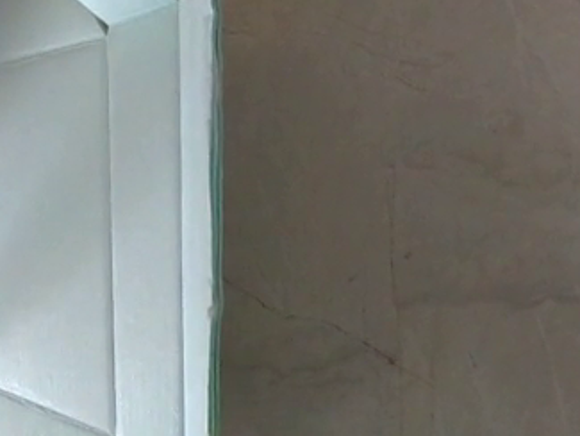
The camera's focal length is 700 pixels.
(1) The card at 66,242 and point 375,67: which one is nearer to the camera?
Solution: Of the card at 66,242 and point 375,67, the lower depth value goes to point 375,67.
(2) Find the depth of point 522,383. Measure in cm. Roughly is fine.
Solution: Seen from the camera, point 522,383 lies at a depth of 20 centimetres.
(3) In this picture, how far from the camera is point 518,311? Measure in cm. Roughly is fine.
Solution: Seen from the camera, point 518,311 lies at a depth of 20 centimetres.
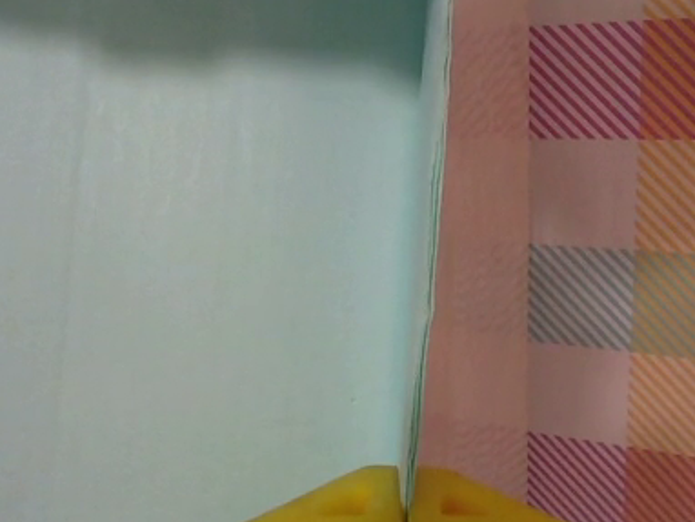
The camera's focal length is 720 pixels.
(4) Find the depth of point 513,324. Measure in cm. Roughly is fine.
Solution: Seen from the camera, point 513,324 lies at a depth of 57 centimetres.
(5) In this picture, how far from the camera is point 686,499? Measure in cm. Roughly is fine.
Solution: Seen from the camera, point 686,499 lies at a depth of 60 centimetres.
